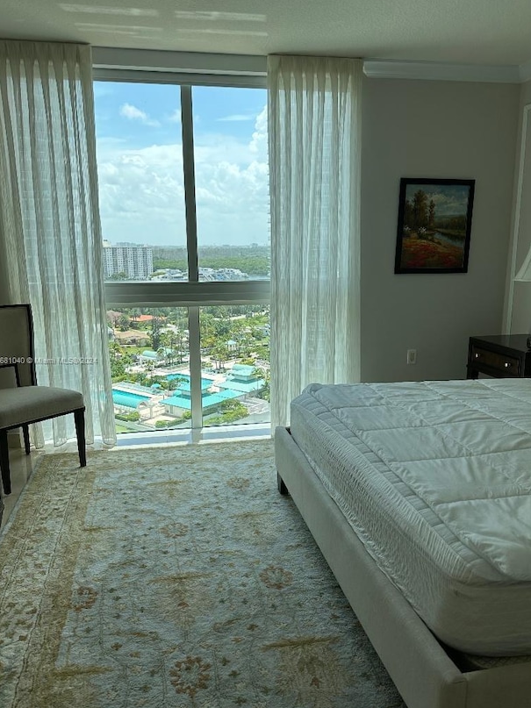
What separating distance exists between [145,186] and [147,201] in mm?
106

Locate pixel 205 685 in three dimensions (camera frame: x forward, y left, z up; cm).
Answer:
(186, 20, -109)

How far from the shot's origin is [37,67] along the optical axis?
3.73 metres

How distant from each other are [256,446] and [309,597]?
1.82 m

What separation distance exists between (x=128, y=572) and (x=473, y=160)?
3861 mm

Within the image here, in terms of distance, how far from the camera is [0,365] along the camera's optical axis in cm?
381

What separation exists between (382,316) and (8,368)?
2.80m

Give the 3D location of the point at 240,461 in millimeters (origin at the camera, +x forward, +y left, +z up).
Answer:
(3808, 164, -716)

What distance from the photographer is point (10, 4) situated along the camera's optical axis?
3.09 m

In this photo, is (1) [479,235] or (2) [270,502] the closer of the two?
(2) [270,502]

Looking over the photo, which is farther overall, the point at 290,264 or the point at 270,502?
the point at 290,264

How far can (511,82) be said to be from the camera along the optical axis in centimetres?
439

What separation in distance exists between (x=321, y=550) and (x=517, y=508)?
3.12 feet

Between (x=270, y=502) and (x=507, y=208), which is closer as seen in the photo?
(x=270, y=502)

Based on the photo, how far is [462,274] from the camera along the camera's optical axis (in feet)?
15.1

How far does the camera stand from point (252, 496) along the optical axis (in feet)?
10.7

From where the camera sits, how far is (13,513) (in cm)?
308

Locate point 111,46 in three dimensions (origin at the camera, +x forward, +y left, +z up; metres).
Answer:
(3.82, 1.03, 2.05)

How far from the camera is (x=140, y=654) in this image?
78.5 inches

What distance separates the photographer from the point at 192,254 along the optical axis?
4299 mm

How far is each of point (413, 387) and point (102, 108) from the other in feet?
9.46
